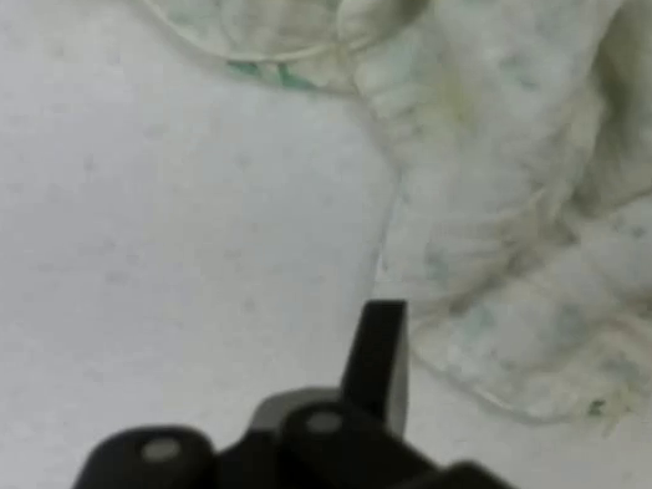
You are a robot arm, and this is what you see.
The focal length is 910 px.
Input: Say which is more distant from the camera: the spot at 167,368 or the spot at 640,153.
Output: spot at 167,368
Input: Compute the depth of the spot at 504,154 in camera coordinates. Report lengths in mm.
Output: 226
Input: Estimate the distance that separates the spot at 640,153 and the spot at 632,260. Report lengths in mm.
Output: 31
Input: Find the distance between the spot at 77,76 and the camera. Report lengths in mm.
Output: 245
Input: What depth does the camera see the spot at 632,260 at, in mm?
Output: 247
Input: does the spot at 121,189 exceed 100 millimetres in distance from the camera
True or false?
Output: true
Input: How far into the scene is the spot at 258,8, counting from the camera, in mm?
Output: 230
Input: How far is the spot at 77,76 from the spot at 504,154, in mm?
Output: 110
